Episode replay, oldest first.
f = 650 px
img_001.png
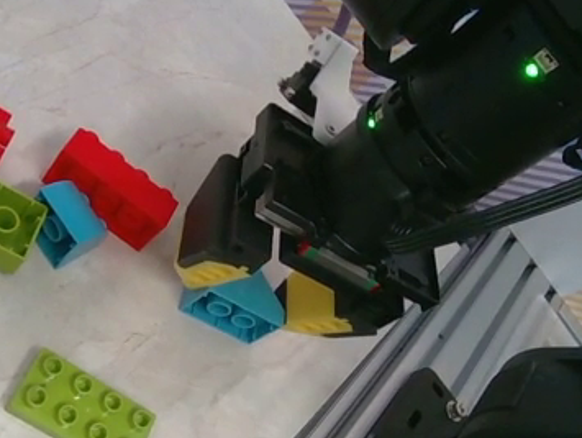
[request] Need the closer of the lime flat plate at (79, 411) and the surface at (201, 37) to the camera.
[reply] lime flat plate at (79, 411)
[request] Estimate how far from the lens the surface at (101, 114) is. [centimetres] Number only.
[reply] 36.9
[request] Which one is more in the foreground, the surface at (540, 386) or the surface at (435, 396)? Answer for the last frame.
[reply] surface at (540, 386)
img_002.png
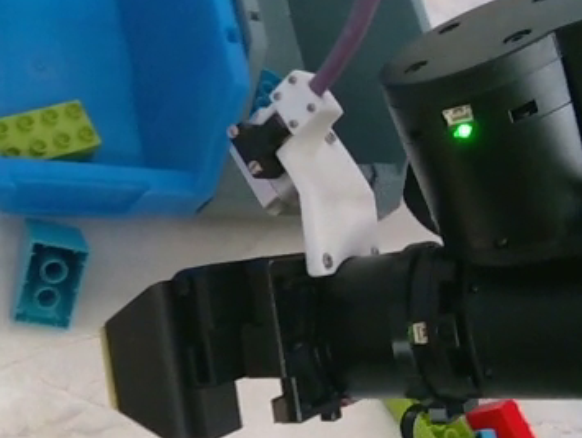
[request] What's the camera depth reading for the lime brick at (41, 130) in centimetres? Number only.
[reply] 36.3
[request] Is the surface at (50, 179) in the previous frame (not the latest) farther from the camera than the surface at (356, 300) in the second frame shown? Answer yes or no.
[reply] yes
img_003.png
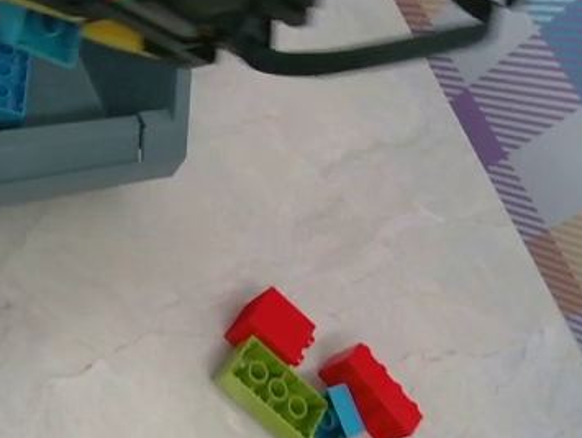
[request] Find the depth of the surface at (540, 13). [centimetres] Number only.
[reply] 68.0
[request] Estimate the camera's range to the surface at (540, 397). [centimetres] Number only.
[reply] 54.0
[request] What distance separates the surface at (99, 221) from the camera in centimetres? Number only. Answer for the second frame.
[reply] 38.3
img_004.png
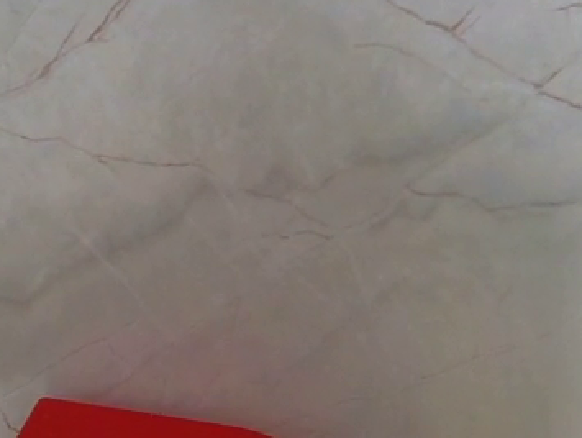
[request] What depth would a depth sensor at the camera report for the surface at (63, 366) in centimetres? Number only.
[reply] 9.8
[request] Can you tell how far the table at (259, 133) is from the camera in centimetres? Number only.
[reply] 9.3
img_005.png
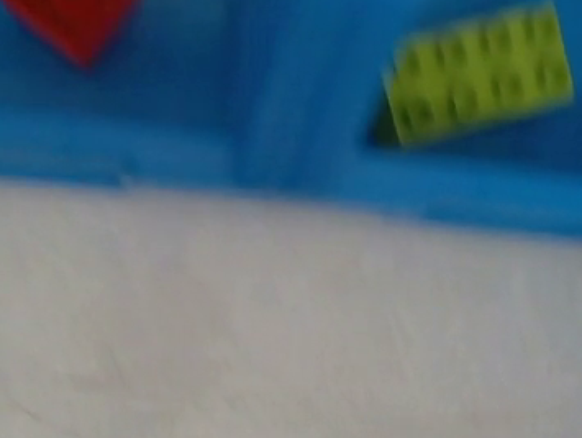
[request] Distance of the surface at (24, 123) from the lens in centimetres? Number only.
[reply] 16.2
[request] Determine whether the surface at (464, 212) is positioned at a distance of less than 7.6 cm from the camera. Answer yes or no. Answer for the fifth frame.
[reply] no
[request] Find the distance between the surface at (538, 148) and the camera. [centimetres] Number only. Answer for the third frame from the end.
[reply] 69.6
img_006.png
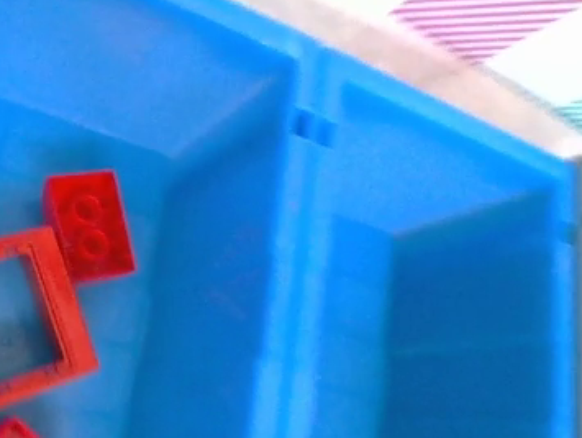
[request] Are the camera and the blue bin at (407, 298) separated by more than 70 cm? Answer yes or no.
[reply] no
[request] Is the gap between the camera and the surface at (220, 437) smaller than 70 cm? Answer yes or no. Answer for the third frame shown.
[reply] yes
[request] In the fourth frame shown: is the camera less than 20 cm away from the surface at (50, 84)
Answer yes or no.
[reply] yes
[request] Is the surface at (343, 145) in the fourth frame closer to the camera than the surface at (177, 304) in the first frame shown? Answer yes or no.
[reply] yes
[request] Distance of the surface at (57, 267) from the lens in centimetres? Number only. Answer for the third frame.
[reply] 35.3
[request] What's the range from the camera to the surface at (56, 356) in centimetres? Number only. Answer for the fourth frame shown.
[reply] 9.7
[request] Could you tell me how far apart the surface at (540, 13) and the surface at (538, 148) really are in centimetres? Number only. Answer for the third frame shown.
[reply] 12.8
